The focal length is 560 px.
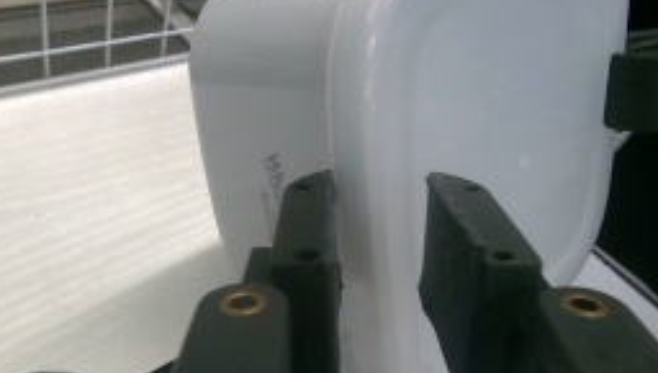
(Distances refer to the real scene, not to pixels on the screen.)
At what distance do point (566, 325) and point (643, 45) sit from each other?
15.6cm

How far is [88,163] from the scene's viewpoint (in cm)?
45.7

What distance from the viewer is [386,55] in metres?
0.12

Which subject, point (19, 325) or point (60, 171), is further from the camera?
point (60, 171)

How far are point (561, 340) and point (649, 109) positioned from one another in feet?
0.43

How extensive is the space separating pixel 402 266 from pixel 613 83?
0.10 meters

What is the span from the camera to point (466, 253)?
3.38 inches

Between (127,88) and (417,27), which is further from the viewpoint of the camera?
(127,88)

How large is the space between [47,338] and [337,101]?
30.1 centimetres

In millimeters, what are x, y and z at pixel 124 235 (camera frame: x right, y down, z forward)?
(-151, 37, 415)

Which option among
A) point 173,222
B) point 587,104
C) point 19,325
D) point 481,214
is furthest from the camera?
point 173,222

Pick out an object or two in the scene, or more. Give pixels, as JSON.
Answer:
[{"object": "tub", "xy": [417, 119]}]

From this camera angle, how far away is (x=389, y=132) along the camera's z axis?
0.390 ft

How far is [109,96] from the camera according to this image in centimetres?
52.2

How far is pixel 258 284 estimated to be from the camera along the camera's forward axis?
7.8cm

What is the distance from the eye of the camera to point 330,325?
0.08 meters

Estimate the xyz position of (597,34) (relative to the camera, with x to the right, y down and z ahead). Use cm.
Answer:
(8.6, -4.8, 18.1)

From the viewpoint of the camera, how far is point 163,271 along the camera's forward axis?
398 millimetres
